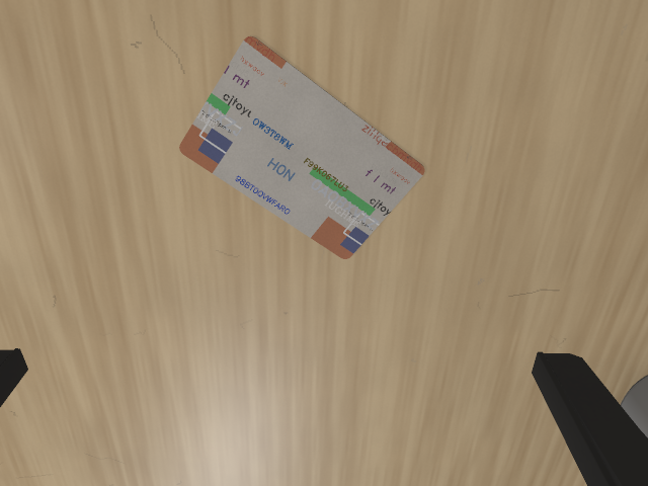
**Question:** my fingertips and pixel (482,313): how far apart?
**Answer:** 15.7 cm

**Question:** Is pixel (87,215) right of the gripper or left of it?
**Answer:** left

**Question:** How much lateral travel brings the tool tip in line with pixel (164,234)?
**Answer:** 6.2 cm left

**Question:** Distance from the end of the fingers to the card @ (299,151), please.
**Answer:** 11.3 cm

**Question:** In gripper-forward terms, how far away is pixel (164,234) from the tips?
**Answer:** 11.3 cm

**Question:** How far ahead along the tool axis is pixel (87,215) from the TCP?
**Answer:** 11.4 cm

